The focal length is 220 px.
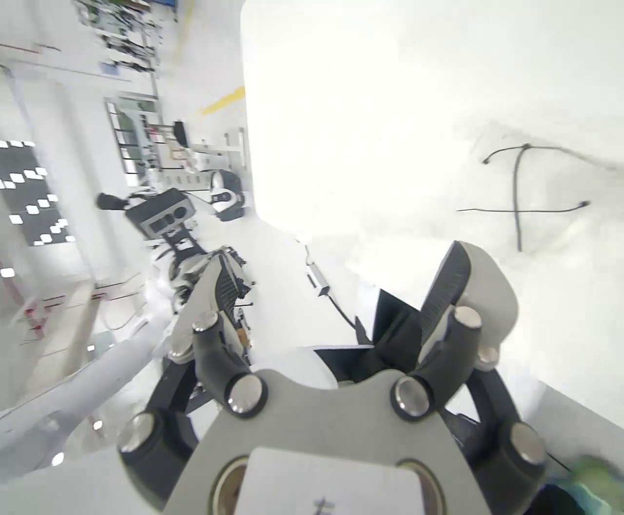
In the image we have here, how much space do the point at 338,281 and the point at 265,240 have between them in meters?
1.420

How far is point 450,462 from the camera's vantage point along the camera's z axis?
50 mm

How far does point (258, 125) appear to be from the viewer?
0.645 m

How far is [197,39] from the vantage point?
330.1 centimetres

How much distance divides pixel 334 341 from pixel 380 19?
6.401 ft

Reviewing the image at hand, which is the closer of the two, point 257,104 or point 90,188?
point 257,104

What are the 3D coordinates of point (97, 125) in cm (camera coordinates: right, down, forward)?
(-536.8, -265.5, 498.9)

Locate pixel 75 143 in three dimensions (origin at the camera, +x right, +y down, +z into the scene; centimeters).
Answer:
(-576.8, -220.1, 489.1)

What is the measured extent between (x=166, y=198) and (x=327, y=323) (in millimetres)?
1804

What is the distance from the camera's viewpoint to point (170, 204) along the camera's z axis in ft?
0.919

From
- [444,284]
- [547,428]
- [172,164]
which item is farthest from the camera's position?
[172,164]

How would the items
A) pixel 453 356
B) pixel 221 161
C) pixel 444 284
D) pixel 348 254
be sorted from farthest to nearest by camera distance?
pixel 221 161 → pixel 348 254 → pixel 444 284 → pixel 453 356

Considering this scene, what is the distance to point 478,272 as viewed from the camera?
80 mm

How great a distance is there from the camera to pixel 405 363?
685 mm

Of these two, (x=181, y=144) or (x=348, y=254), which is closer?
(x=348, y=254)

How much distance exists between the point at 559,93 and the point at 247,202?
3126 mm

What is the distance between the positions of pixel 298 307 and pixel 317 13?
228.7 cm

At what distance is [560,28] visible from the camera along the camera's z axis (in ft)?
0.543

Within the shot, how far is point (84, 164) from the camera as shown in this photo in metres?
5.043

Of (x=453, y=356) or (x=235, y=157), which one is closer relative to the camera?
(x=453, y=356)

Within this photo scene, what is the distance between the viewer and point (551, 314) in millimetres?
205

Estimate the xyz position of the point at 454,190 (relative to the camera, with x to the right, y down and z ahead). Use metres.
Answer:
(0.143, -0.058, 0.251)

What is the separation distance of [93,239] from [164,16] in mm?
5153
